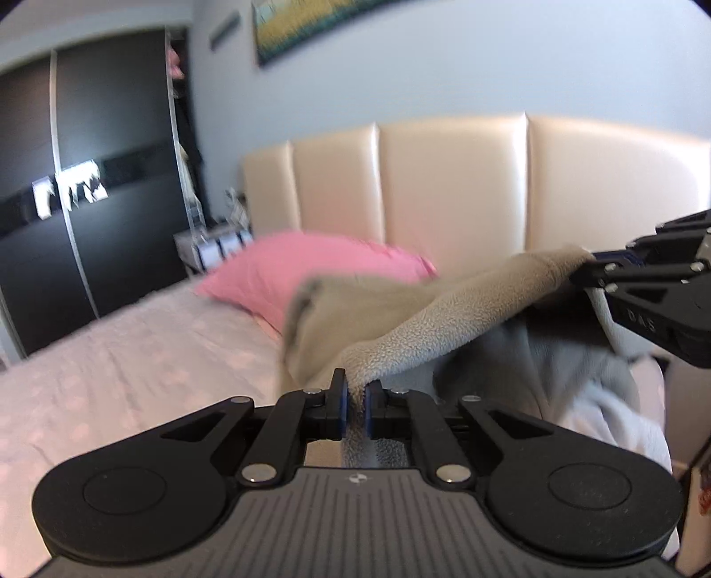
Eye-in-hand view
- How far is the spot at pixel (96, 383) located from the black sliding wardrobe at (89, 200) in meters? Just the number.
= 1.635
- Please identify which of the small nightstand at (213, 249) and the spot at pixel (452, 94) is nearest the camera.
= spot at pixel (452, 94)
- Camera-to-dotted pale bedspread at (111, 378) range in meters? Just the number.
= 0.757
